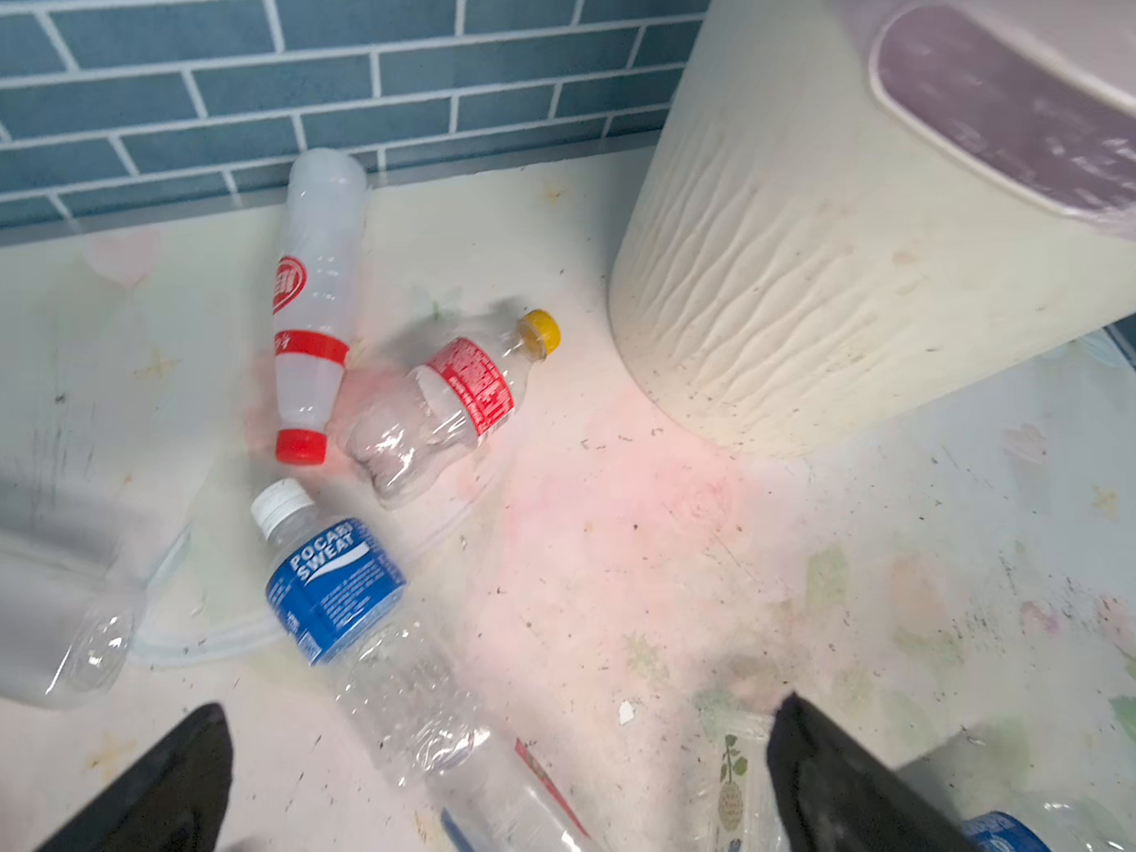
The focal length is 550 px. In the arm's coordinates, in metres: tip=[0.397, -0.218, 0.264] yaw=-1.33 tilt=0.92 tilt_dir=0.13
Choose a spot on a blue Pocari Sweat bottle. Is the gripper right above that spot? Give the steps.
Blue Pocari Sweat bottle: pixel (433, 737)
Spot straight below the gripper: (437, 683)
Error right in the picture: about -0.001 m
Error up in the picture: about -0.025 m
Picture right, in the arm's axes = (cos(yaw), sin(yaw)) = (cos(-1.33), sin(-1.33)) = (0.238, -0.971)
Picture up, in the arm's axes = (-sin(yaw), cos(yaw)) = (0.971, 0.238)
Move = error right * picture right + error up * picture up = -0.001 * (0.238, -0.971) + (-0.025) * (0.971, 0.238) = (-0.025, -0.005) m
Goal = tip + move = (0.397, -0.218) + (-0.025, -0.005) = (0.372, -0.223) m
Distance to move = sqrt((-0.025)^2 + (-0.005)^2) = 0.025 m
Lined up (within 0.02 m)? 0.025 >= 0.02, so no
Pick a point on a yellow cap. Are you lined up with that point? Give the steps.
Yellow cap: pixel (537, 317)
Spot straight below the gripper: (437, 683)
Error right in the picture: about 0.056 m
Error up in the picture: about 0.210 m
Picture right, in the arm's axes = (cos(yaw), sin(yaw)) = (cos(-1.33), sin(-1.33)) = (0.238, -0.971)
Picture up, in the arm's axes = (-sin(yaw), cos(yaw)) = (0.971, 0.238)
Move = error right * picture right + error up * picture up = 0.056 * (0.238, -0.971) + 0.210 * (0.971, 0.238) = (0.217, -0.004) m
Goal = tip + move = (0.397, -0.218) + (0.217, -0.004) = (0.614, -0.222) m
Distance to move = sqrt(0.217^2 + (-0.004)^2) = 0.217 m
Lined up (within 0.02 m)? 0.217 >= 0.02, so no
